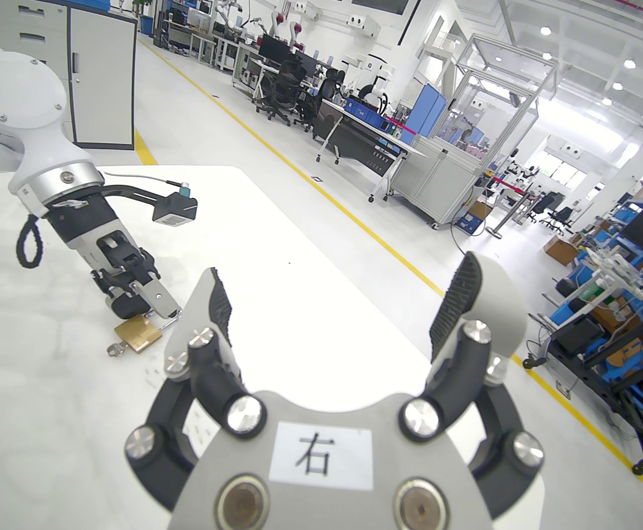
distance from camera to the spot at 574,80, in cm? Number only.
428.8

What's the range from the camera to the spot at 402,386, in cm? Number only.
38.1

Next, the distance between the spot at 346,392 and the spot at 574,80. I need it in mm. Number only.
7375

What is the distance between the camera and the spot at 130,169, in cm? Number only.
53.9

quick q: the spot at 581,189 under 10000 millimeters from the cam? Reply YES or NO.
YES

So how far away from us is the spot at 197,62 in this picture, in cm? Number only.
534.7

